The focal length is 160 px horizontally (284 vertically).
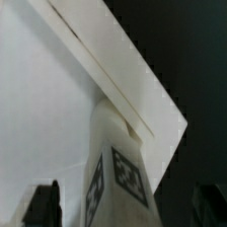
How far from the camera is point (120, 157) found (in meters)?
0.094

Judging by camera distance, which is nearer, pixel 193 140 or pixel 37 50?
pixel 37 50

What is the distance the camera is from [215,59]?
155mm

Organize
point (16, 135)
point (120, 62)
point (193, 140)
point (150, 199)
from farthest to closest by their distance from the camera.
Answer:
point (193, 140)
point (16, 135)
point (120, 62)
point (150, 199)

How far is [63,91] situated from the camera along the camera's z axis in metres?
0.140

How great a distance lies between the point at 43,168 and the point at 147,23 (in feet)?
0.398

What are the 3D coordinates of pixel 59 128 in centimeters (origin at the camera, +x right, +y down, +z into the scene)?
(-5.1, 0.8, 14.6)

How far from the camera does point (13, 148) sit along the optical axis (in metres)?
0.143

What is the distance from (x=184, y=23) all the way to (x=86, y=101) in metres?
0.097

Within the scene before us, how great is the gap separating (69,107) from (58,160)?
0.032 m

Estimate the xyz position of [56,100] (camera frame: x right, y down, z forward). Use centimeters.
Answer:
(-5.2, -0.5, 14.0)

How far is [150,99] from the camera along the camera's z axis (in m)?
0.124

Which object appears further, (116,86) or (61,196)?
(61,196)

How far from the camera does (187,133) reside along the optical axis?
167 millimetres

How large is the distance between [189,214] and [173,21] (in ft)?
0.414

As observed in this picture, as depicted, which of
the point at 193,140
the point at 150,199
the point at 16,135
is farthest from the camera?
the point at 193,140

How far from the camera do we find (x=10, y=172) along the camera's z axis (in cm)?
14.7

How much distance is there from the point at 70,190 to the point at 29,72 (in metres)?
0.073

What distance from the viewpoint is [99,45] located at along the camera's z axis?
11.1 cm

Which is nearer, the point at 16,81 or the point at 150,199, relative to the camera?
the point at 150,199

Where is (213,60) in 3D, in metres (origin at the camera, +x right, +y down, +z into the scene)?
(0.095, -0.028, 0.155)

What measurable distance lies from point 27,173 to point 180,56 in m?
0.156

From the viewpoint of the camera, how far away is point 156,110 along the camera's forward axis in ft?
0.416
